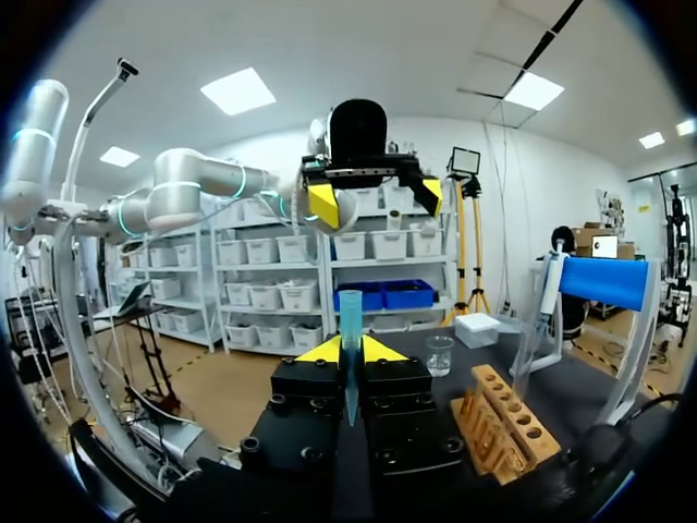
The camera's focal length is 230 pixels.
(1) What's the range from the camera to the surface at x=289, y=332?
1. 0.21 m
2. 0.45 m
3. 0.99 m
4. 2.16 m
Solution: 4
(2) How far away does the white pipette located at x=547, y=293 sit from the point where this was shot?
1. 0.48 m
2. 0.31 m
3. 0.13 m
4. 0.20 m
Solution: 2
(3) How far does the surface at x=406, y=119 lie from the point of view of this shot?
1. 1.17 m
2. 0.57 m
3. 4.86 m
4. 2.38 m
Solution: 4
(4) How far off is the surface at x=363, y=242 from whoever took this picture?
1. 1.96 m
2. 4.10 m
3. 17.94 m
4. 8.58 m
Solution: 1
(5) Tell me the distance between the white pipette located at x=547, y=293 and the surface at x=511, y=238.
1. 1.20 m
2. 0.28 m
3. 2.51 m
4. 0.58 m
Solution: 3
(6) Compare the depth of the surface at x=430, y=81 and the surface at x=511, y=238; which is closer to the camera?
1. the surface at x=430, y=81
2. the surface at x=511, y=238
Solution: 1
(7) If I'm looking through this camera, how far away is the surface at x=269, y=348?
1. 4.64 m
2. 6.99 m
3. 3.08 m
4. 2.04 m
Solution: 4
